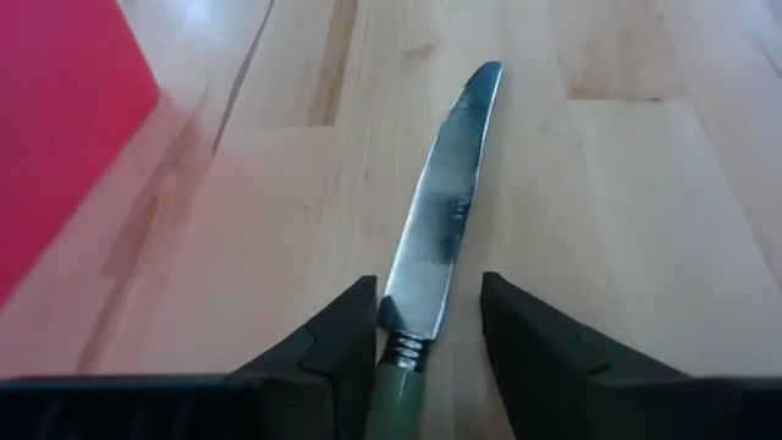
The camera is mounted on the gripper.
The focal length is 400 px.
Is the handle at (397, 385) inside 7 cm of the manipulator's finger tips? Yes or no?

Yes

